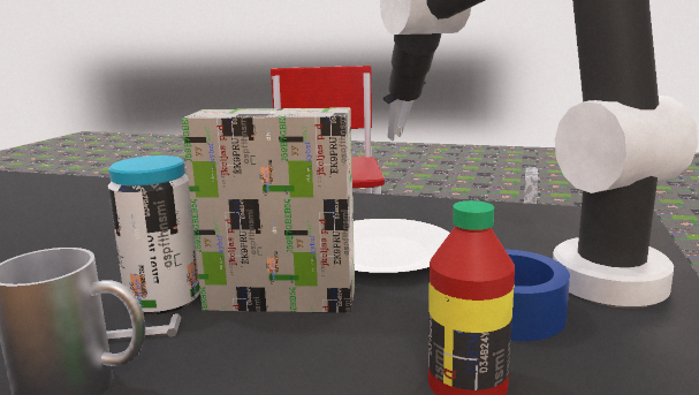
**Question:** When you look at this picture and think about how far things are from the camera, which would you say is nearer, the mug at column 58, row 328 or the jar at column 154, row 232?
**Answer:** The mug.

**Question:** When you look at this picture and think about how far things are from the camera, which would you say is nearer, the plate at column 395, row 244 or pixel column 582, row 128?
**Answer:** Pixel column 582, row 128.

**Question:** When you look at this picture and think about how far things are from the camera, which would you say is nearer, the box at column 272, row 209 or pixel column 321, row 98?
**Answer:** The box at column 272, row 209.

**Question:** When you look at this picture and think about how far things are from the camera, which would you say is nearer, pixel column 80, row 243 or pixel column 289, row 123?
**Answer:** Pixel column 289, row 123.

